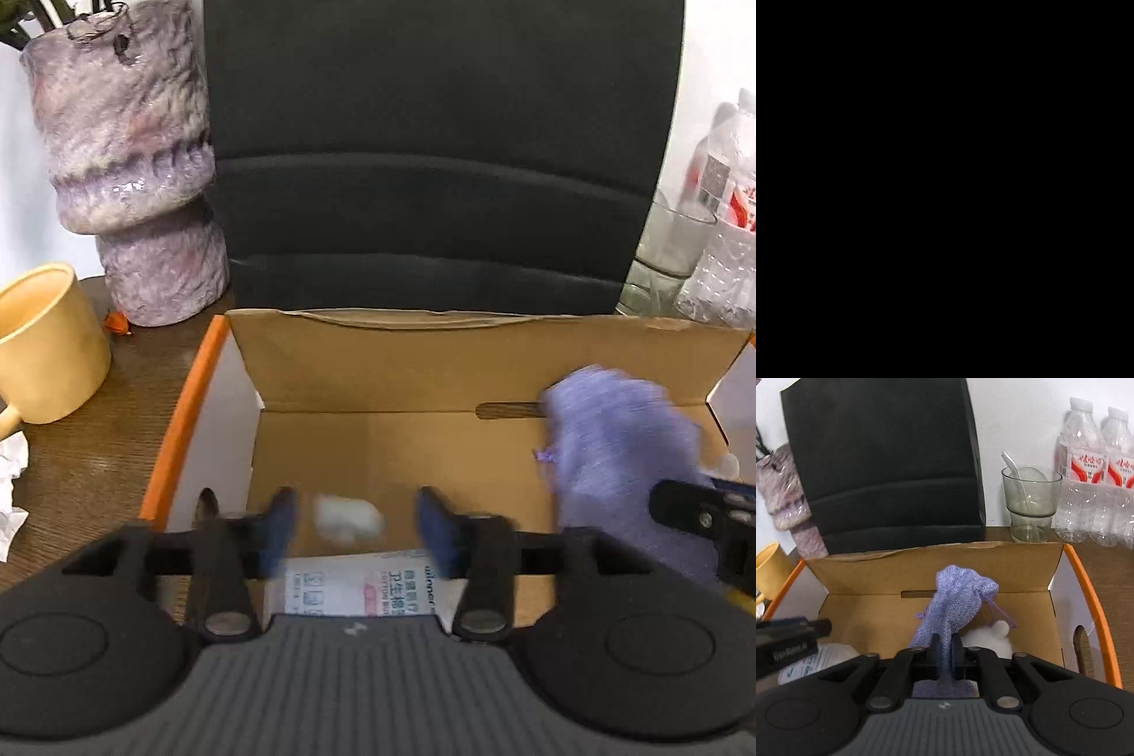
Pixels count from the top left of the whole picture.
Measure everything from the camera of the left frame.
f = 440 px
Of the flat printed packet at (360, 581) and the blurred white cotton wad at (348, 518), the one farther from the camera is the blurred white cotton wad.
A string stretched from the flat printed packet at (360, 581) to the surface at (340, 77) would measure 9 inches.
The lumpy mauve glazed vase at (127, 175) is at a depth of 8 inches.
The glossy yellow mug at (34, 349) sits 8 inches from the camera.
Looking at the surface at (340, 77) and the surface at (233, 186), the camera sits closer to the surface at (340, 77).
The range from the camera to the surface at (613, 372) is 8 inches.
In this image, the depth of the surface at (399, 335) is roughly 8 inches.
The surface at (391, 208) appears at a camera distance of 9 inches.
